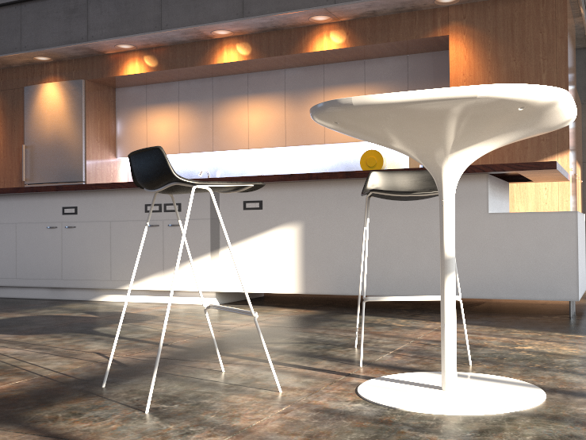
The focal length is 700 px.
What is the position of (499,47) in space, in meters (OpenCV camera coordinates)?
(1.93, -1.61, 6.51)

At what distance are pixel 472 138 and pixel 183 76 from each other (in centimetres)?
673

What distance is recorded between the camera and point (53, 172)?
28.7ft

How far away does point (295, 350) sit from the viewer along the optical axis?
128 inches

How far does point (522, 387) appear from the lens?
236cm

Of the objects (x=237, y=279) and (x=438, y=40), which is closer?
(x=237, y=279)

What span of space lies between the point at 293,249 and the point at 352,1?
282 centimetres

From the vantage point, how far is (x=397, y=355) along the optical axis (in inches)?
121

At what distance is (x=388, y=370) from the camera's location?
8.98 feet

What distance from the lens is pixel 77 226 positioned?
593 centimetres

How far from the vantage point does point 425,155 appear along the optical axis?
90.5 inches

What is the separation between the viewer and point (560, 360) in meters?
2.89

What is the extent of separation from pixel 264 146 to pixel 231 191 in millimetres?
5678

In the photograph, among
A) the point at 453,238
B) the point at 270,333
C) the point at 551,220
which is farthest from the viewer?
the point at 551,220

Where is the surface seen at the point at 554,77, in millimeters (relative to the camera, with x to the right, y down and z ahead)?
(2370, -1290, 6289)

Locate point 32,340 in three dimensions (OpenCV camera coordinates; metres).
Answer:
(-1.35, 0.63, 3.70)

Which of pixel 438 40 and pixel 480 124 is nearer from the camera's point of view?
pixel 480 124

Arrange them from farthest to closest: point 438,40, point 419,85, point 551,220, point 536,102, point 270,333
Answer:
point 419,85
point 438,40
point 551,220
point 270,333
point 536,102

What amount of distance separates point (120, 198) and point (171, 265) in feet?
2.41

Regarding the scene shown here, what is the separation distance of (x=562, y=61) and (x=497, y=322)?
10.5 feet

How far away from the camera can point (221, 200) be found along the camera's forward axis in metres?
5.33

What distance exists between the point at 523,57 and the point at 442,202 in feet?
15.1

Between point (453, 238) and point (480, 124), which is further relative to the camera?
point (453, 238)
